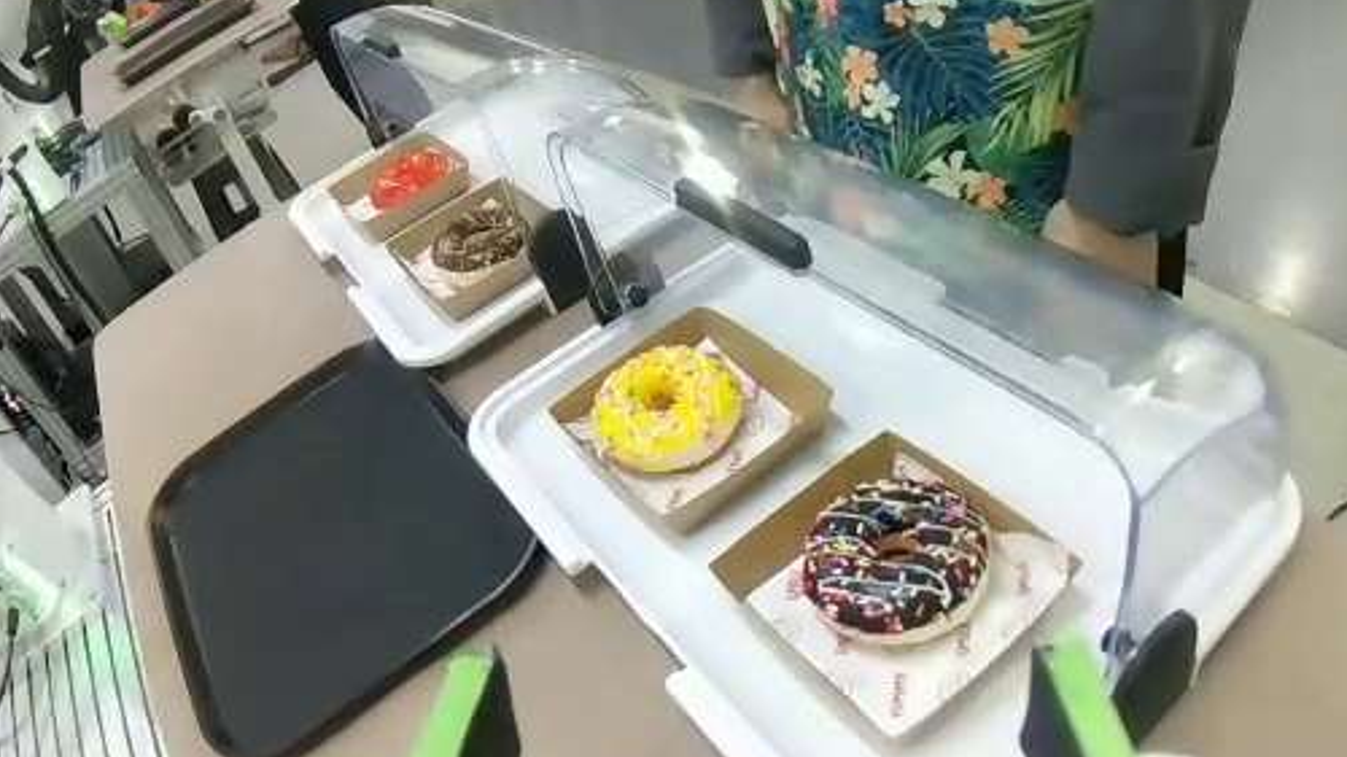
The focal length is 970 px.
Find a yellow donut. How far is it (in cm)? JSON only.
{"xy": [666, 410], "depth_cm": 60.6}
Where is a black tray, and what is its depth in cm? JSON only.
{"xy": [338, 540], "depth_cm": 63.6}
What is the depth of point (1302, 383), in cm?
149.0
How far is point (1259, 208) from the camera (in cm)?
190.9
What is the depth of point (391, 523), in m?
0.636
